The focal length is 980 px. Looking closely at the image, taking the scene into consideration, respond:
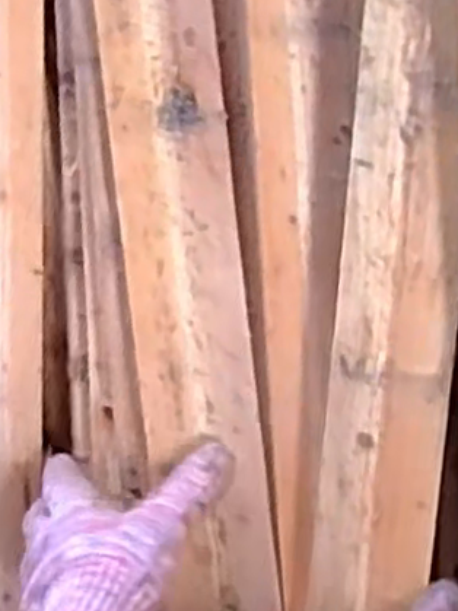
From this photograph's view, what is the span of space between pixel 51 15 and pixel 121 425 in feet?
0.804

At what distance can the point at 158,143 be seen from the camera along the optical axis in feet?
1.735

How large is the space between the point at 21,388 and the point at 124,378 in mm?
78

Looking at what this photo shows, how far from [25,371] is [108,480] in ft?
0.272

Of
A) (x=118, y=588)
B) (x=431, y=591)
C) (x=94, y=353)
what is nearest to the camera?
(x=118, y=588)

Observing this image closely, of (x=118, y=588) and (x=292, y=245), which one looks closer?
(x=118, y=588)

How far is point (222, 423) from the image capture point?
0.534m

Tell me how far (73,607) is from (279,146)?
24.9cm

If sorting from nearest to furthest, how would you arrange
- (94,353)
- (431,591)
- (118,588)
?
(118,588)
(431,591)
(94,353)

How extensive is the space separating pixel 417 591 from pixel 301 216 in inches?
8.01

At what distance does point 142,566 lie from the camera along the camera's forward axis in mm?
457

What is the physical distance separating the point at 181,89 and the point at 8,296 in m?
0.160

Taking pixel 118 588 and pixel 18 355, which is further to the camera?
pixel 18 355

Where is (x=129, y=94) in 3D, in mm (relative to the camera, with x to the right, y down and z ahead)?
(-52, -112, 528)

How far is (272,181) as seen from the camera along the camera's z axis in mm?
521

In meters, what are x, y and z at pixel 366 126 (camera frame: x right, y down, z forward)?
(0.068, -0.088, 0.478)

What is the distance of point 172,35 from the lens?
0.530 meters

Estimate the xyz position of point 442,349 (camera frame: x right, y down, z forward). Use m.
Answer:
(0.106, 0.022, 0.480)

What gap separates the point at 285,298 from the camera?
526mm

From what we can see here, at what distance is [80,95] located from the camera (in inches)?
21.94

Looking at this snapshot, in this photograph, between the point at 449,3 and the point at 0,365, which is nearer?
the point at 449,3

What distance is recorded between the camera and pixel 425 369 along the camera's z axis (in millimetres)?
483

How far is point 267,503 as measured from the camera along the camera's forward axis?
539 millimetres
